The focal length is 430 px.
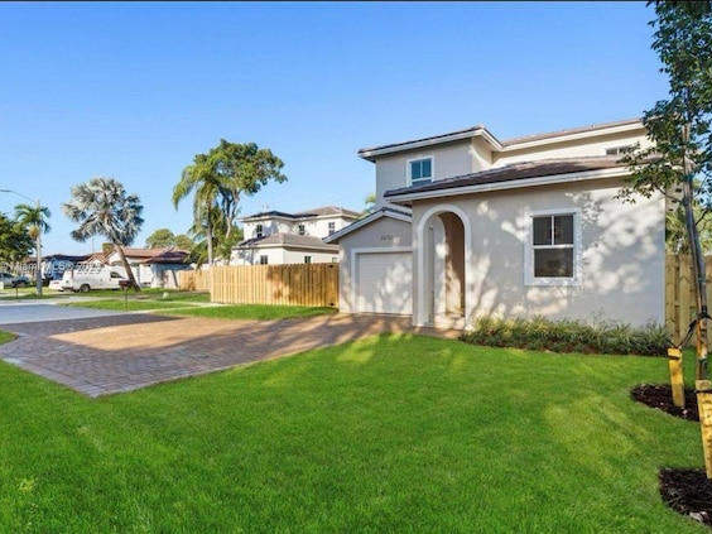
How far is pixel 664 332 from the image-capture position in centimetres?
917

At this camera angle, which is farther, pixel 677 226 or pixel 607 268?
pixel 677 226

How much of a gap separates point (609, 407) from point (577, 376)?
1.54m

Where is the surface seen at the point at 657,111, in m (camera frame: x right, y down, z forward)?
(3.60, -1.86, 5.29)

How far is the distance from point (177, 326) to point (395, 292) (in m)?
7.80

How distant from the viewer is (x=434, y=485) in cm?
325

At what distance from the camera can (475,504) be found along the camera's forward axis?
301 centimetres

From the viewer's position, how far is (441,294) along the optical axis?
1344cm

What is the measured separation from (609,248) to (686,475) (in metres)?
7.46

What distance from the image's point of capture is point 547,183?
10412 mm

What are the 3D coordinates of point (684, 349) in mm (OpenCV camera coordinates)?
(6636, 1655, 8959)

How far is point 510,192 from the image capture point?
11166mm

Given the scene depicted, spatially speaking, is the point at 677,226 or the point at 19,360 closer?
the point at 19,360

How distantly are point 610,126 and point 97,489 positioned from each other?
18662 mm

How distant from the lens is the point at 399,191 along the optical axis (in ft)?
42.2

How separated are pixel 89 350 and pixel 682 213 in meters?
11.2

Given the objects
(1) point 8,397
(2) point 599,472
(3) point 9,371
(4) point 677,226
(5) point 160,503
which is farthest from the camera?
(4) point 677,226

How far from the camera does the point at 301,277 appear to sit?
832 inches

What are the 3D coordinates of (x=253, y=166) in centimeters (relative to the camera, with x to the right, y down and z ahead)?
(-997, -978, 4144)

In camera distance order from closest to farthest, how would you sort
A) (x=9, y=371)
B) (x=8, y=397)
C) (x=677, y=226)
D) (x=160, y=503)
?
(x=160, y=503), (x=8, y=397), (x=9, y=371), (x=677, y=226)

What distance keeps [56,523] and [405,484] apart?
2377 millimetres

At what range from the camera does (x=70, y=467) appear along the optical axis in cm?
350

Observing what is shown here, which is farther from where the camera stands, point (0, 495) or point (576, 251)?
point (576, 251)
